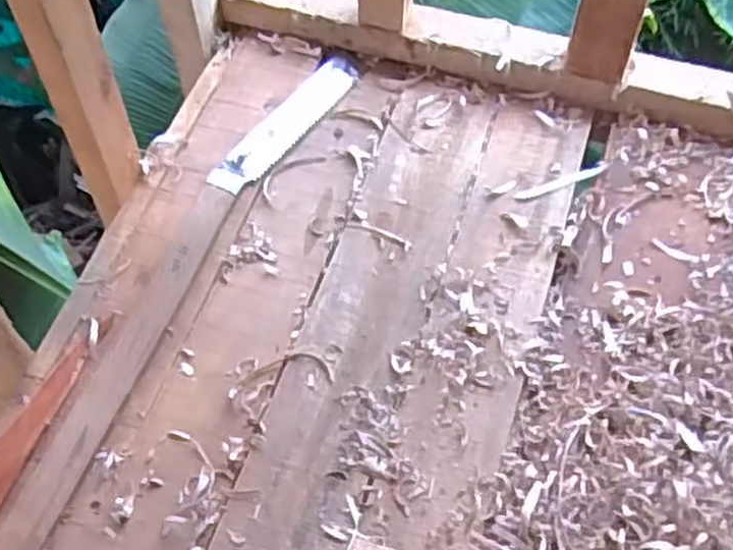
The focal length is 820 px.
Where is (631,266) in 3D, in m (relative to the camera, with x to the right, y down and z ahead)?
(0.217, -0.007, 0.679)

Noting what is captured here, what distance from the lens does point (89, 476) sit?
57.6 centimetres

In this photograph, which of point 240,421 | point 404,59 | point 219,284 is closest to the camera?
point 240,421

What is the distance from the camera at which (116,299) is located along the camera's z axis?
25.90 inches

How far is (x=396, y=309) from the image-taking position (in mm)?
655

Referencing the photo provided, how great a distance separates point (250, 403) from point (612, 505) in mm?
266

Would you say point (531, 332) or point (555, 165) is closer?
point (531, 332)

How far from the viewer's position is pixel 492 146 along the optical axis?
2.442ft

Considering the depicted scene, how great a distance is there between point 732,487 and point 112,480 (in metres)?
0.433

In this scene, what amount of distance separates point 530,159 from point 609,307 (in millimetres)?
161

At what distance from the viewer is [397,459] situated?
0.586 metres

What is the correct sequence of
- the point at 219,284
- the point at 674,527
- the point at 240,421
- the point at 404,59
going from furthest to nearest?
the point at 404,59 → the point at 219,284 → the point at 240,421 → the point at 674,527

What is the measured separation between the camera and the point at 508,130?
0.755 meters

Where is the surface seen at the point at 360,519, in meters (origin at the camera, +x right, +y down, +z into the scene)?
(-0.004, 0.170, 0.563)

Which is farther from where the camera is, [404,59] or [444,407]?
[404,59]

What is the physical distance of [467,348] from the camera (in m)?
0.629

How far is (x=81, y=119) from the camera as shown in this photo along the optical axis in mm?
623

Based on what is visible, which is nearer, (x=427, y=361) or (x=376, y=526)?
(x=376, y=526)

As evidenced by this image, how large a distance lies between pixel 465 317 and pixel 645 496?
183 millimetres

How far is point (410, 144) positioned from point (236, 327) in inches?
9.31

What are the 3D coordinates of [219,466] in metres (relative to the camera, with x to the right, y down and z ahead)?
(-0.106, 0.139, 0.583)

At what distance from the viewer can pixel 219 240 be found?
0.687m

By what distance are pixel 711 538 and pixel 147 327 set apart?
43.2 centimetres
